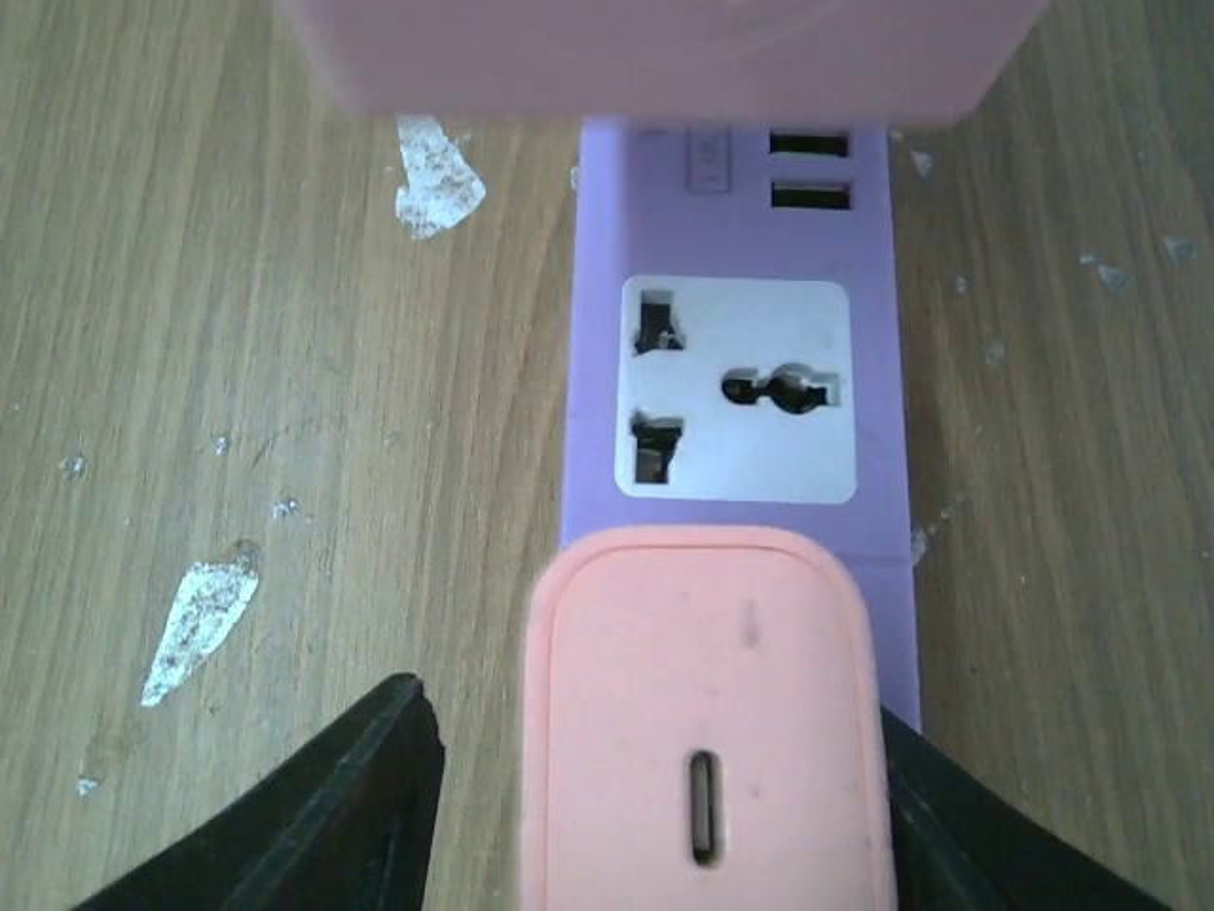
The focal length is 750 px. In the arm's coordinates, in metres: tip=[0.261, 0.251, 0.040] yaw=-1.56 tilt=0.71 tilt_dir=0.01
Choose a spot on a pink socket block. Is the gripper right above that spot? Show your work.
Pink socket block: pixel (680, 644)
Going straight down, the gripper lands at: (613, 713)
Error right in the picture ≈ 0.005 m
Error up in the picture ≈ 0.008 m
Picture right, in the arm's axes = (cos(yaw), sin(yaw)) = (cos(-1.56), sin(-1.56)) = (0.011, -1.000)
Picture up, in the arm's axes = (-sin(yaw), cos(yaw)) = (1.000, 0.011)
Move = error right × picture right + error up × picture up = 0.005 × (0.011, -1.000) + 0.008 × (1.000, 0.011) = (0.008, -0.005) m
Goal = tip + move = (0.261, 0.251) + (0.008, -0.005) = (0.269, 0.246) m
Length of the move = √(0.008² + (-0.005)²) = 0.009 m
Lined up (within 0.02 m)? 0.009 < 0.02, so yes
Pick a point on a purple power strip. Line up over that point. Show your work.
Purple power strip: pixel (672, 200)
Going straight down, the gripper lands at: (613, 713)
Error right in the picture ≈ 0.010 m
Error up in the picture ≈ 0.075 m
Picture right, in the arm's axes = (cos(yaw), sin(yaw)) = (cos(-1.56), sin(-1.56)) = (0.011, -1.000)
Picture up, in the arm's axes = (-sin(yaw), cos(yaw)) = (1.000, 0.011)
Move = error right × picture right + error up × picture up = 0.010 × (0.011, -1.000) + 0.075 × (1.000, 0.011) = (0.075, -0.009) m
Goal = tip + move = (0.261, 0.251) + (0.075, -0.009) = (0.336, 0.242) m
Length of the move = √(0.075² + (-0.009)²) = 0.076 m
Lined up already (within 0.02 m)? 0.076 ≥ 0.02, so no
